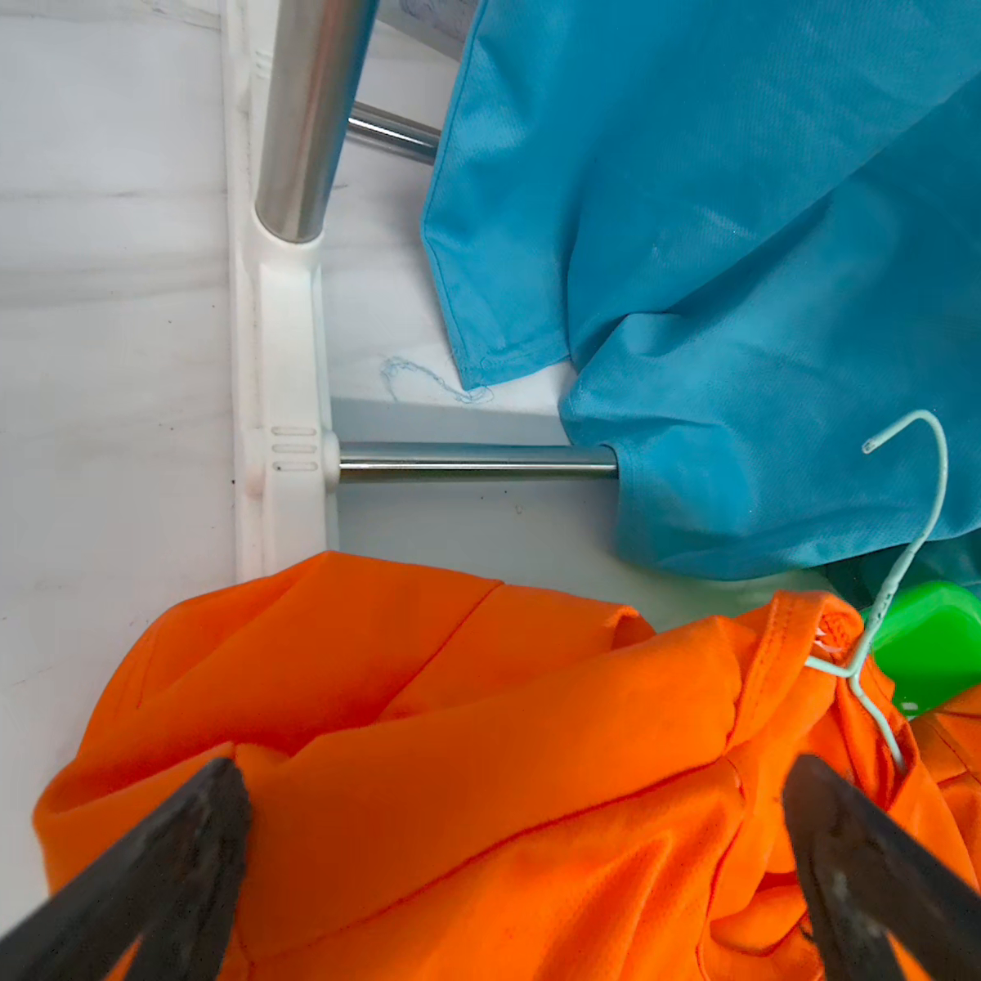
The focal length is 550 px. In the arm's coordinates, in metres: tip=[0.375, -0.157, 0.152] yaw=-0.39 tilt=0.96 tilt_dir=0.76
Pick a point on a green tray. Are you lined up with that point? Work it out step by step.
Green tray: at (931, 644)
Going straight down, the gripper lands at: (466, 778)
Gap right in the picture ≈ 0.305 m
Gap up in the picture ≈ 0.043 m
Picture right, in the arm's axes = (cos(yaw), sin(yaw)) = (cos(-0.39), sin(-0.39)) = (0.925, -0.380)
Picture up, in the arm's axes = (-sin(yaw), cos(yaw)) = (0.380, 0.925)
Move = gap right × picture right + gap up × picture up = 0.305 × (0.925, -0.380) + 0.043 × (0.380, 0.925) = (0.298, -0.076) m
Goal = tip + move = (0.375, -0.157) + (0.298, -0.076) = (0.673, -0.233) m
Length of the move = √(0.298² + (-0.076)²) = 0.308 m
Lined up (within 0.02 m)? 0.308 ≥ 0.02, so no
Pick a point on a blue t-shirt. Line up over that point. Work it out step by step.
Blue t-shirt: at (844, 254)
Going straight down, the gripper lands at: (466, 778)
Gap right in the picture ≈ 0.180 m
Gap up in the picture ≈ 0.197 m
Picture right, in the arm's axes = (cos(yaw), sin(yaw)) = (cos(-0.39), sin(-0.39)) = (0.925, -0.380)
Picture up, in the arm's axes = (-sin(yaw), cos(yaw)) = (0.380, 0.925)
Move = gap right × picture right + gap up × picture up = 0.180 × (0.925, -0.380) + 0.197 × (0.380, 0.925) = (0.241, 0.114) m
Goal = tip + move = (0.375, -0.157) + (0.241, 0.114) = (0.616, -0.043) m
Length of the move = √(0.241² + 0.114²) = 0.267 m
Already lined up (within 0.02 m)? 0.267 ≥ 0.02, so no
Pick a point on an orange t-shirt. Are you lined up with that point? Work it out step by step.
Orange t-shirt: at (463, 680)
Going straight down, the gripper lands at: (466, 778)
Gap right in the picture ≈ 0.007 m
Gap up in the picture ≈ 0.019 m
Picture right, in the arm's axes = (cos(yaw), sin(yaw)) = (cos(-0.39), sin(-0.39)) = (0.925, -0.380)
Picture up, in the arm's axes = (-sin(yaw), cos(yaw)) = (0.380, 0.925)
Move = gap right × picture right + gap up × picture up = 0.007 × (0.925, -0.380) + 0.019 × (0.380, 0.925) = (0.014, 0.015) m
Goal = tip + move = (0.375, -0.157) + (0.014, 0.015) = (0.389, -0.142) m
Length of the move = √(0.014² + 0.015²) = 0.021 m
Lined up (within 0.02 m)? 0.021 ≥ 0.02, so no
